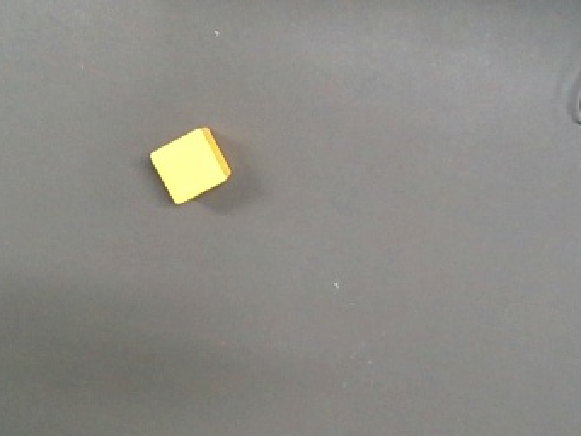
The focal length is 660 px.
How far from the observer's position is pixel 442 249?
2.061 ft

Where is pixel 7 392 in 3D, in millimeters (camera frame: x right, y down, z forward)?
(-285, 176, 651)

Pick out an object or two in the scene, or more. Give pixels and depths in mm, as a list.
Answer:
- block (191, 167): 565 mm

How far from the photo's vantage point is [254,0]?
0.596 meters

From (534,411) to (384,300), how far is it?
0.191 meters

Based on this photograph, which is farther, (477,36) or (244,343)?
(244,343)

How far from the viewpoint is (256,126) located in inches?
24.11

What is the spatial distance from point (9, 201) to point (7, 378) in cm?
17.9

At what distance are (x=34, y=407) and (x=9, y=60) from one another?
34.0 centimetres

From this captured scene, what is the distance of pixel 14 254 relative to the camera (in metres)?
0.631

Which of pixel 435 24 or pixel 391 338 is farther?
pixel 391 338

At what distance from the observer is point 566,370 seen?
645mm

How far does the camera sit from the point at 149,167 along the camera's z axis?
2.029ft

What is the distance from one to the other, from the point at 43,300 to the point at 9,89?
202 mm

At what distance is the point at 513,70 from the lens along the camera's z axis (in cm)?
60.4

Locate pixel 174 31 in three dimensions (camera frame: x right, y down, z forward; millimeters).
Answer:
(-105, -168, 601)

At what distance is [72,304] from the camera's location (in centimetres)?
63.8
